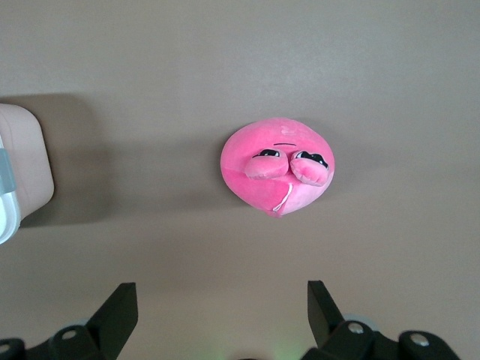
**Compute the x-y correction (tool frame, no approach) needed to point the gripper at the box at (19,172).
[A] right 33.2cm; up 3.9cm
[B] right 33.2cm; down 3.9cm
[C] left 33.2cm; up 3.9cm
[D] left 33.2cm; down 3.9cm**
[C]

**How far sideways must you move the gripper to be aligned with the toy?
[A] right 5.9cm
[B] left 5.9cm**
[A]

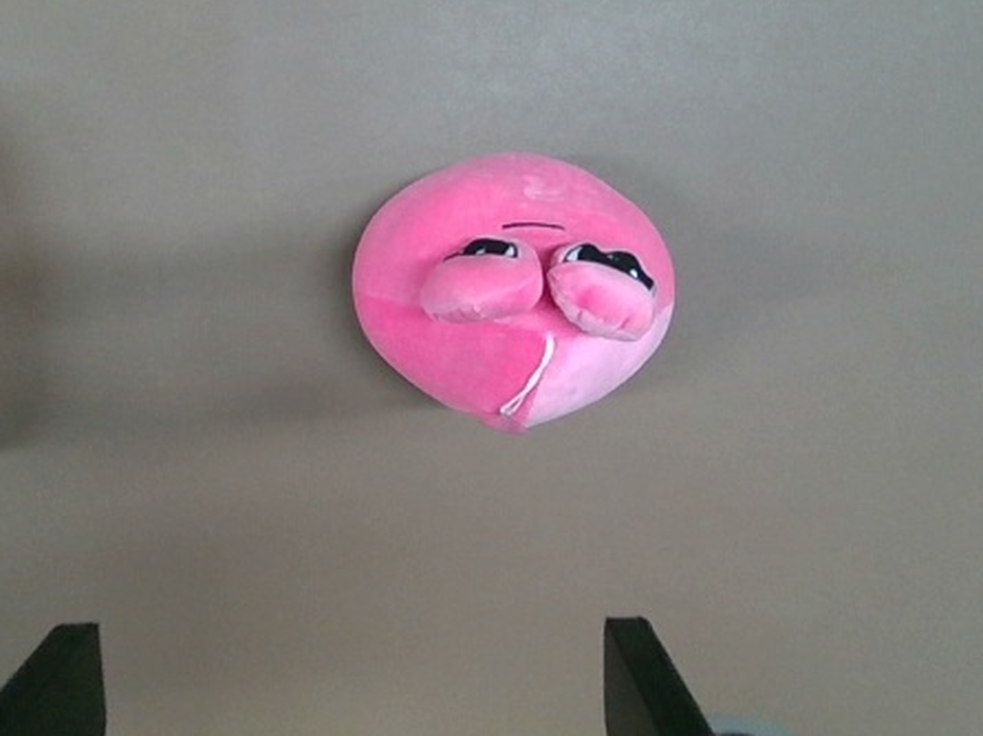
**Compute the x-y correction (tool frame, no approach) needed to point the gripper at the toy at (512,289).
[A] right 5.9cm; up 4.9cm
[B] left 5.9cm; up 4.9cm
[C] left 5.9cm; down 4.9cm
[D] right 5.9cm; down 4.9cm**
[A]

